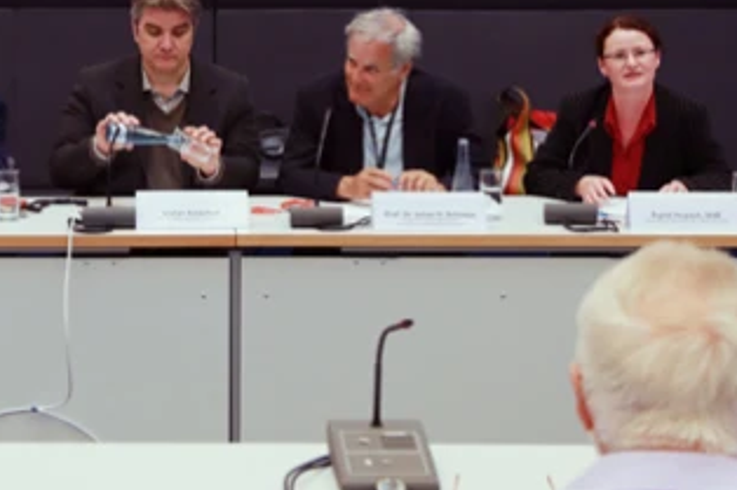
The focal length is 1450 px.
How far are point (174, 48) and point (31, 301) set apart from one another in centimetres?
100

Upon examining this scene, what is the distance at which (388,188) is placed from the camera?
13.4 feet

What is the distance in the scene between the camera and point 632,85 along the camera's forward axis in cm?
416

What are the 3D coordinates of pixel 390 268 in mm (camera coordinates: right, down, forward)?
(50, 54, 3490)

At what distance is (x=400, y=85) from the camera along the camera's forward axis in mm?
4298

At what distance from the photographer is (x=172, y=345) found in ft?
11.3

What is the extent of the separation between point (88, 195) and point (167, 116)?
0.33 meters

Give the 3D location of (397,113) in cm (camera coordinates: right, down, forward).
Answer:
(9, -39, 437)

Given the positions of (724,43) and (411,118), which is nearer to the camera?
(411,118)

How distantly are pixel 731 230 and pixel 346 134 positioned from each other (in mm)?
1213

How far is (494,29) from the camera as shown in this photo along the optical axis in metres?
5.75

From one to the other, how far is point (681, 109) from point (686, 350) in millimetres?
3038

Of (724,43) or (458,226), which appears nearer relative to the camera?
(458,226)

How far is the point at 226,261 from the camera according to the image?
343cm

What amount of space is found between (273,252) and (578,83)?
2665 mm

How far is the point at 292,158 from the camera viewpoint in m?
4.39

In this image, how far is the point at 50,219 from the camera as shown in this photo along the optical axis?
3.66 meters

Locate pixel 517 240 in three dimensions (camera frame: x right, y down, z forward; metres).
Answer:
(0.35, -0.01, 3.51)

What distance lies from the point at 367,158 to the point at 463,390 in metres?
1.07

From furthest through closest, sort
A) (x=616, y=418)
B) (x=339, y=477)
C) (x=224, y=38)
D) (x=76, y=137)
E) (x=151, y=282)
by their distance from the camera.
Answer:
(x=224, y=38) → (x=76, y=137) → (x=151, y=282) → (x=339, y=477) → (x=616, y=418)

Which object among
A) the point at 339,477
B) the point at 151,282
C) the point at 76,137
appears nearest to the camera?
the point at 339,477

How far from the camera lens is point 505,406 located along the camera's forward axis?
356 cm

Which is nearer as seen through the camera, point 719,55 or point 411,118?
point 411,118
